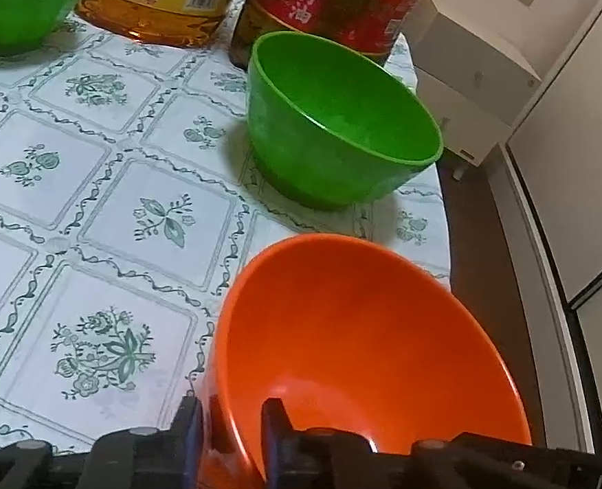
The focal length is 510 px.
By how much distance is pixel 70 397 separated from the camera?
189mm

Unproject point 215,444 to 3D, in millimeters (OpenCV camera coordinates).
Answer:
(-24, 58, 140)

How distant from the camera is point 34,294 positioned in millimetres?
214

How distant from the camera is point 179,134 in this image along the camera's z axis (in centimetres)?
35.0

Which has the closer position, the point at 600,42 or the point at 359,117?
the point at 359,117

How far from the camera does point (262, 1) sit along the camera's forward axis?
0.449m

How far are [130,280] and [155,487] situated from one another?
17.1 cm

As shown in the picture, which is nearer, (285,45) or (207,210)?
(207,210)

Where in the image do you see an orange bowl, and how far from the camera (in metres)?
(359, 358), 0.232 metres

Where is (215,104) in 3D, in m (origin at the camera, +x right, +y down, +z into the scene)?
(-0.067, -0.114, 0.401)

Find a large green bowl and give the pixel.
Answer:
[337,124]

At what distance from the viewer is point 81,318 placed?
0.716 ft

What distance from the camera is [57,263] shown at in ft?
0.763

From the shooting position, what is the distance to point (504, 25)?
167.8cm

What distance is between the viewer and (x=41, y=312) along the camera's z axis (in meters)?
0.209

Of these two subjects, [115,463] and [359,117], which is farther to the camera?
[359,117]

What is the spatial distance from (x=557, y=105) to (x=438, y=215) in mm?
1534

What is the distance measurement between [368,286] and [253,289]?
0.062 metres

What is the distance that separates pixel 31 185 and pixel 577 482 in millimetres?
293
